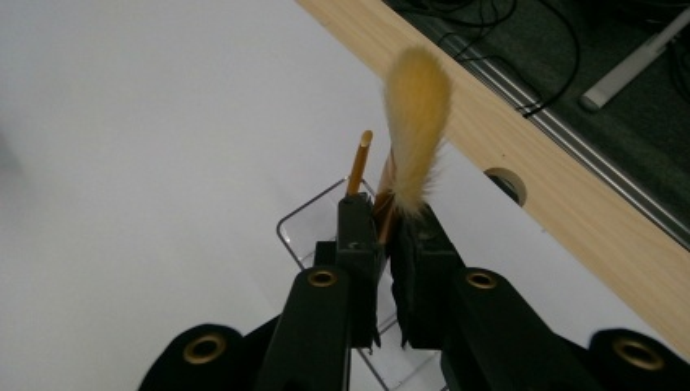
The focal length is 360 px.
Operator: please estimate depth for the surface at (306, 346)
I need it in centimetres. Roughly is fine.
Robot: 5 centimetres
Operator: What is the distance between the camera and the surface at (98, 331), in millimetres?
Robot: 285 millimetres
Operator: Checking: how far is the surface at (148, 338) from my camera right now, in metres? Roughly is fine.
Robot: 0.28 metres
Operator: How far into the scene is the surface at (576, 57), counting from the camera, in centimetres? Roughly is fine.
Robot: 130 centimetres
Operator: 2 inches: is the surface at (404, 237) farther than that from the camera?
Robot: yes
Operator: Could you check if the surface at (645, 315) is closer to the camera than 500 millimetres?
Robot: yes
